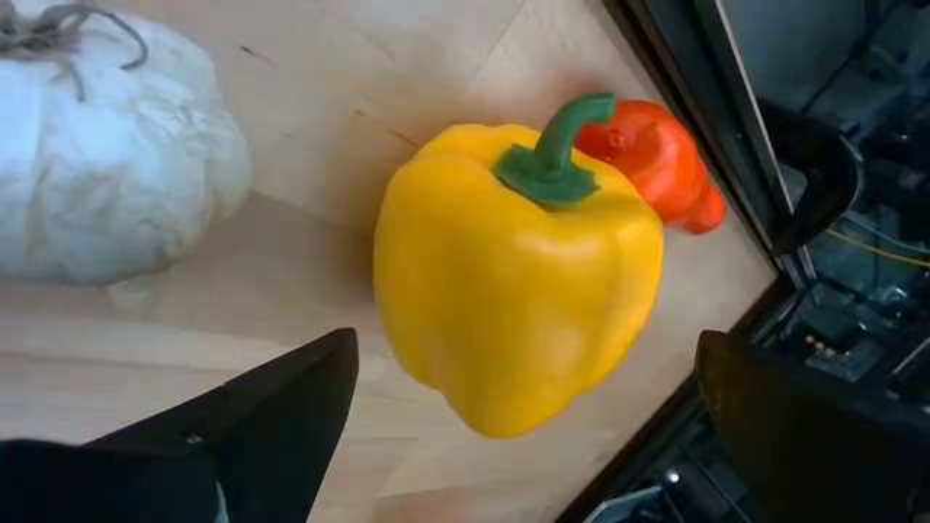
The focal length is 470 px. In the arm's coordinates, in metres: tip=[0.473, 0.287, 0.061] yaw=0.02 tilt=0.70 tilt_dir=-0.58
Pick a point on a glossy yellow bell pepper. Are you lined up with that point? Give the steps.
Glossy yellow bell pepper: pixel (507, 276)
Spot straight below the gripper: (512, 347)
Gap right in the picture: about 0.000 m
Gap up in the picture: about 0.020 m
Picture right, in the arm's axes = (cos(yaw), sin(yaw)) = (cos(0.02), sin(0.02)) = (1.000, 0.020)
Picture up, in the arm's axes = (-sin(yaw), cos(yaw)) = (-0.020, 1.000)
Move = gap right * picture right + gap up * picture up = 0.000 * (1.000, 0.020) + 0.020 * (-0.020, 1.000) = (0.000, 0.020) m
New position = tip + move = (0.473, 0.287) + (0.000, 0.020) = (0.473, 0.307) m
Length of the move = sqrt(0.000^2 + 0.020^2) = 0.02000 m
Lined up (within 0.02 m)? 0.02000 >= 0.02, so no
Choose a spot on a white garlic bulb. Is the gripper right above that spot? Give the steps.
White garlic bulb: pixel (102, 146)
Spot straight below the gripper: (512, 347)
Gap right in the picture: about -0.056 m
Gap up in the picture: about 0.058 m
Picture right, in the arm's axes = (cos(yaw), sin(yaw)) = (cos(0.02), sin(0.02)) = (1.000, 0.020)
Picture up, in the arm's axes = (-sin(yaw), cos(yaw)) = (-0.020, 1.000)
Move = gap right * picture right + gap up * picture up = -0.056 * (1.000, 0.020) + 0.058 * (-0.020, 1.000) = (-0.057, 0.057) m
New position = tip + move = (0.473, 0.287) + (-0.057, 0.057) = (0.416, 0.344) m
Length of the move = sqrt((-0.057)^2 + 0.057^2) = 0.081 m
Lined up (within 0.02 m)? 0.081 >= 0.02, so no
